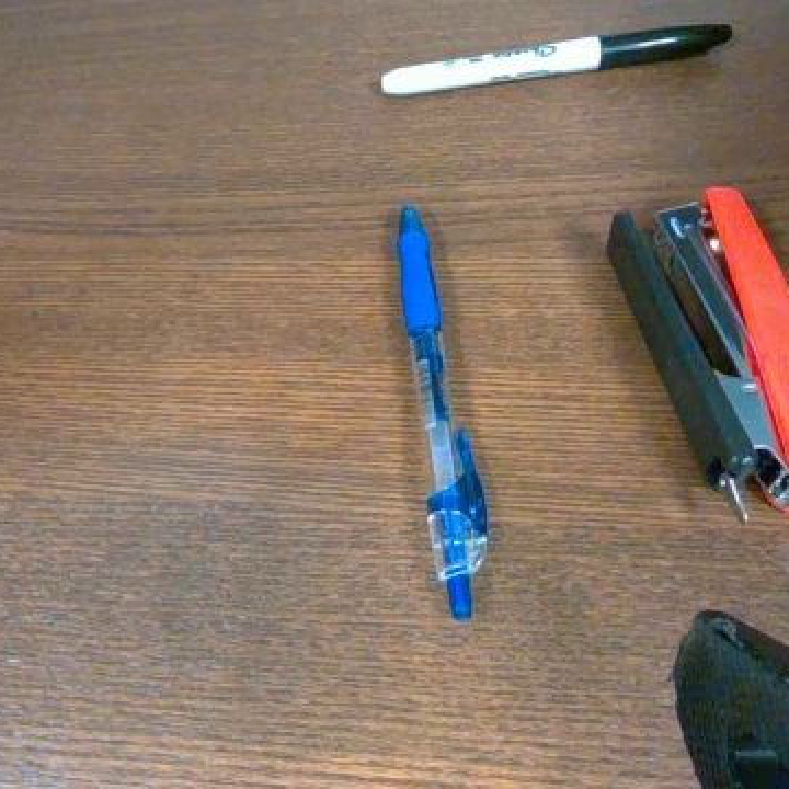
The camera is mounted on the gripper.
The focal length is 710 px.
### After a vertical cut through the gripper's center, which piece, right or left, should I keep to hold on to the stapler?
right

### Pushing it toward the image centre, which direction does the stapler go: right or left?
left

